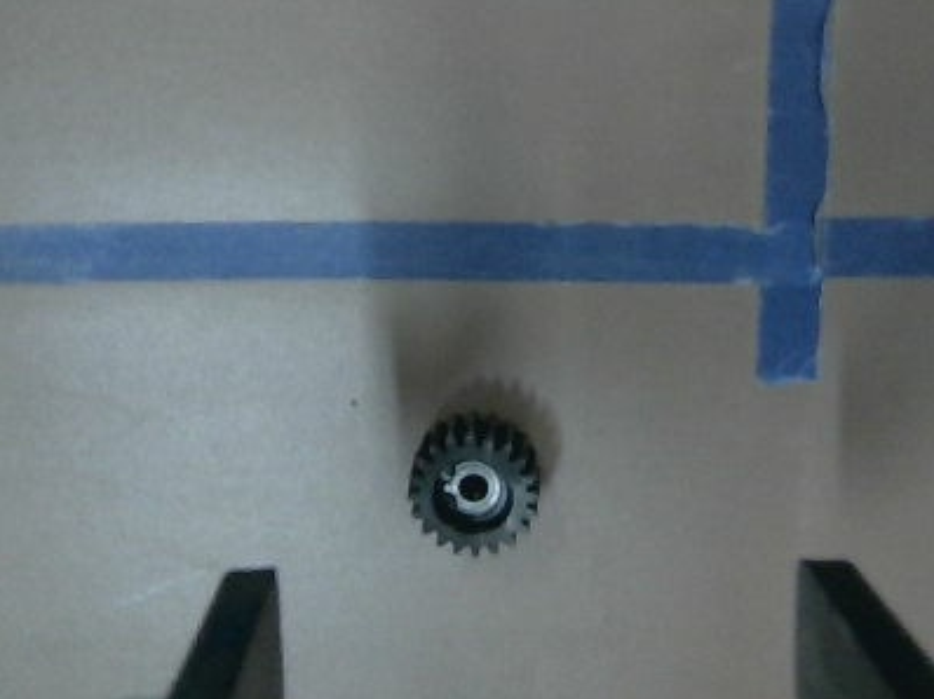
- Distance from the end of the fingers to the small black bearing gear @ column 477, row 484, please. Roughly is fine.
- approx. 1 in
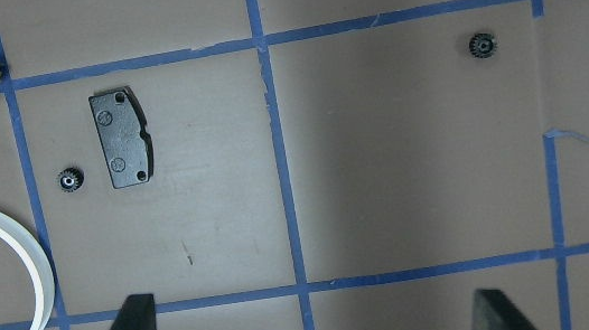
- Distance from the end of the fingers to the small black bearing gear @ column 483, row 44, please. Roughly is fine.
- approx. 14 in
